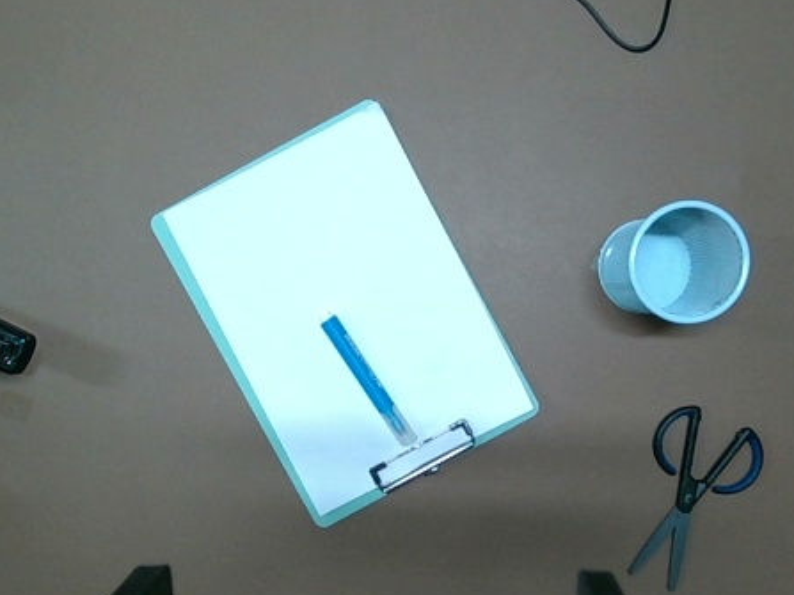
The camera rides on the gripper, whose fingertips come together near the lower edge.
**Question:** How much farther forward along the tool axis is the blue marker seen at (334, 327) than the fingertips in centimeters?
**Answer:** 43.0

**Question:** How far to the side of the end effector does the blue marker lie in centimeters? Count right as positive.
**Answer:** -6.4

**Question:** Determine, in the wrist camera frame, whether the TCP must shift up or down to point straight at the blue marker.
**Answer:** up

